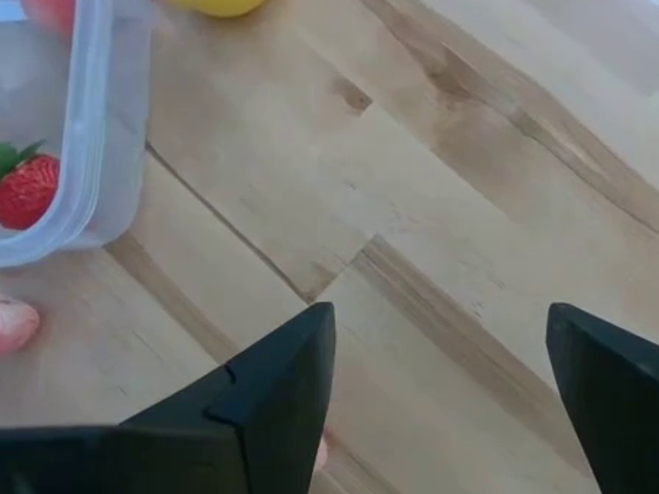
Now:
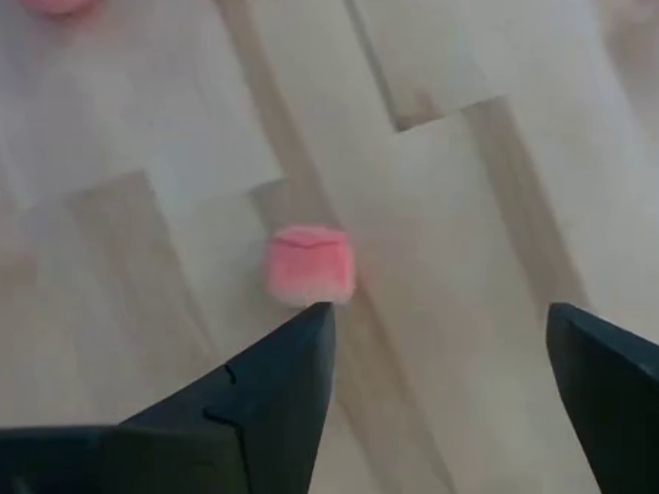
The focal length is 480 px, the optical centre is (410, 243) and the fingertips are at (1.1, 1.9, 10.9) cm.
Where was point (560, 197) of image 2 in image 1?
[458, 290]
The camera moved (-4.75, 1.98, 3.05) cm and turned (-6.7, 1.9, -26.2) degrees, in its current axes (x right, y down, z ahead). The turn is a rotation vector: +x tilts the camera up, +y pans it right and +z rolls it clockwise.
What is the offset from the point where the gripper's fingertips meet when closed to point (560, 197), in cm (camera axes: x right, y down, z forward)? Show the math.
In image 1: (458, 290)
Lens distortion: small
Corrected for the turn = (458, 290) rotated by (6.7, -1.9, 26.2) degrees = (429, 248)
Disparity in x = 429 - 560 = -131 px
Pixels from centre = 429 - 410 = 19 px
Depth = (focal length * move right - pixels from centre * move ahead) / disparity = (480 * (-4.75) - 19 * 3.05) / (-131) = (-2280 - 57.95) / (-131) = -2337.95 / (-131) = 17.8 cm
Right of the camera = (x - centre x) * depth / focal length = (560 - 410) * 17.8 / 480 = 5.6 cm
Down from the camera = (y - centre y) * depth / focal length = (197 - 243) * 17.8 / 480 = -1.7 cm
From the fingertips = (right, down, depth) - fingertips = (5.6, -1.7, 17.8) - (1.1, 1.9, 10.9) = (4.5, -3.6, 6.9) cm
Would the fingertips close on that exact spot? no
